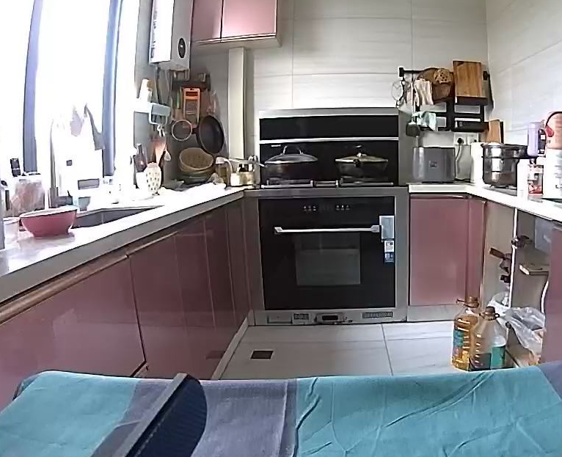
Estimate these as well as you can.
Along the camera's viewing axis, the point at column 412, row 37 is 2.61 meters out.
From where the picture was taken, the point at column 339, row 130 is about 2.63 meters away.
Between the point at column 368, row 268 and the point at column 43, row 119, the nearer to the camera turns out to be the point at column 43, row 119.
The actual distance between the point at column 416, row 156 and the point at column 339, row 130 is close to 0.50 meters.
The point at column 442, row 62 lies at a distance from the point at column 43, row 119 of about 2.28 meters.
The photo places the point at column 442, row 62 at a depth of 2.60 meters.
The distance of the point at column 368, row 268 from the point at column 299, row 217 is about 0.45 meters.
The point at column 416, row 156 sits 2.40 meters from the camera.
